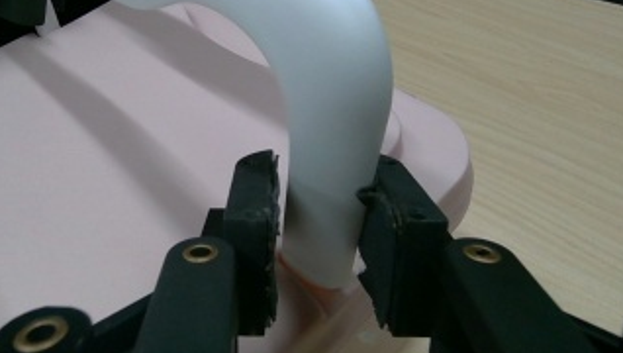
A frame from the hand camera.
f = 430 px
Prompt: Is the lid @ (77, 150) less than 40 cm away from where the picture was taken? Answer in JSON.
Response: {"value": true}

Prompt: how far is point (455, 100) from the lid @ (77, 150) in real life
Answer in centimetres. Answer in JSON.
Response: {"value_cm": 30.4}

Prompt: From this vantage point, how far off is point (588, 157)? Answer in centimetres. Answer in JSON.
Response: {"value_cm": 32.2}

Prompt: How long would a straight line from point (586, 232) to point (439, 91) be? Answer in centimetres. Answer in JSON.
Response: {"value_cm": 15.7}

